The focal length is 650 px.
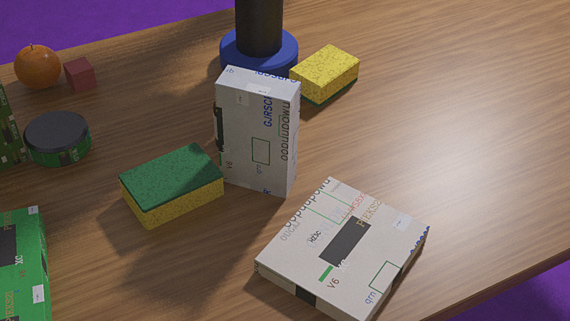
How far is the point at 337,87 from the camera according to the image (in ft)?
3.245

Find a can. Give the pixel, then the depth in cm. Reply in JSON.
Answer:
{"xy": [57, 139], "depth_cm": 86.5}

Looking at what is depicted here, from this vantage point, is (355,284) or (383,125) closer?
(355,284)

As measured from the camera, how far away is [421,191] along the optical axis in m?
0.863

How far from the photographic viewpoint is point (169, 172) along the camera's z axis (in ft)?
2.688

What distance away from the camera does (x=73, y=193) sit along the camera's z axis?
844 millimetres

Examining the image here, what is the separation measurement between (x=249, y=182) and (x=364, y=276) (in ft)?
0.667

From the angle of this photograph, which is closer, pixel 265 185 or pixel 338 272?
pixel 338 272

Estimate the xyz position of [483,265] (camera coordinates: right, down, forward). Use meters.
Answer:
(0.237, 0.125, 0.779)

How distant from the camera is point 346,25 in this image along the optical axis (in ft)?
3.737

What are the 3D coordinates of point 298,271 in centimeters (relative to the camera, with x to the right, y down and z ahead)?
(1.5, 12.5, 73.7)

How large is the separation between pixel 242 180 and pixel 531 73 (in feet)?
1.716

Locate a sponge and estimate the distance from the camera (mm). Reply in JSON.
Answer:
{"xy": [325, 74], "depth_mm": 971}

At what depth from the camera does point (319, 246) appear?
76.3 centimetres

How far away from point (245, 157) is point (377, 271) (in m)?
0.217

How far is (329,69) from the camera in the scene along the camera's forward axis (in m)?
0.982

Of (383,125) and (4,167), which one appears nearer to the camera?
(4,167)

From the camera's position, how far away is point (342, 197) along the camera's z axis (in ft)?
2.688

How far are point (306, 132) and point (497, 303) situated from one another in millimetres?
1133

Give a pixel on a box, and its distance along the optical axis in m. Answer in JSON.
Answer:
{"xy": [342, 251], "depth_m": 0.758}
